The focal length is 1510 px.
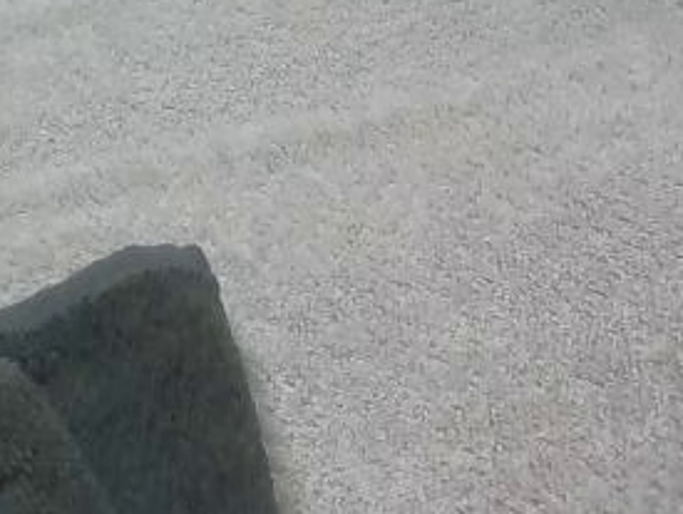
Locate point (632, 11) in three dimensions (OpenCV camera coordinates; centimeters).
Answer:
(7.6, -6.4, 40.6)

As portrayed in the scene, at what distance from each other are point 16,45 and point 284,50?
7.9cm

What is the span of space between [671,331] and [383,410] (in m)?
0.06

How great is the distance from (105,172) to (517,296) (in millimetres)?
114

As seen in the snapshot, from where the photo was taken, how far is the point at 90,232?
0.37 meters

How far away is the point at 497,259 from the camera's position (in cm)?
35.0

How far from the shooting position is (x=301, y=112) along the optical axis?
0.40 metres

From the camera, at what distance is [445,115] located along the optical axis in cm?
38.7

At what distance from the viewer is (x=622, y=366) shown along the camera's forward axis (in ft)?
1.06

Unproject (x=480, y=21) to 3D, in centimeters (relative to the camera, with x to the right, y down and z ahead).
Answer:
(3.7, -6.3, 41.1)

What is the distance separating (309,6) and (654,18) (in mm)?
93

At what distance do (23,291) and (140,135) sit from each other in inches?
2.30

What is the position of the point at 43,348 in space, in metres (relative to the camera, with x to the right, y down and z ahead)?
(-0.062, 0.019, 0.313)

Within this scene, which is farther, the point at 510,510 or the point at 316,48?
the point at 316,48

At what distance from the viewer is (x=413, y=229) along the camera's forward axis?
360 millimetres

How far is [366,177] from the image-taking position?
375 millimetres

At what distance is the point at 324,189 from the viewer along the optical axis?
37.4 cm

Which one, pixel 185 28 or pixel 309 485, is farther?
pixel 185 28

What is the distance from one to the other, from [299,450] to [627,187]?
0.341ft

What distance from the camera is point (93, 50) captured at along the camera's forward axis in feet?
1.39
